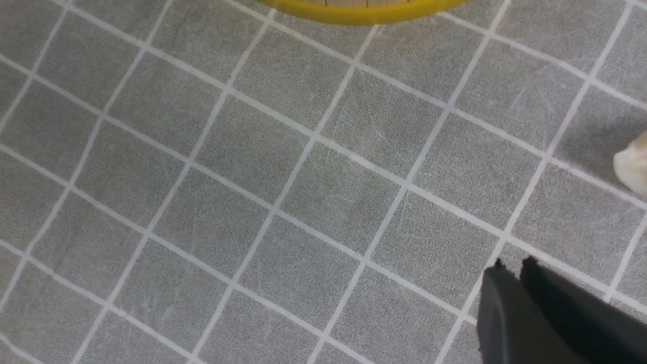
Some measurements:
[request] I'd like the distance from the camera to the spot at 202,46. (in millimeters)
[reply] ~229 mm
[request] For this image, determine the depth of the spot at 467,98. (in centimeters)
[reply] ~21.2 cm
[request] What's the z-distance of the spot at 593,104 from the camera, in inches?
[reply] ~8.1 in
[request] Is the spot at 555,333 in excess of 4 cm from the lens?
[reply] yes
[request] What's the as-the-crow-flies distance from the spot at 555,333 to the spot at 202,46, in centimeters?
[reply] ~20.4 cm
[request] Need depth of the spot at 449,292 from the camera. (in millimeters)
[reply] ~205 mm
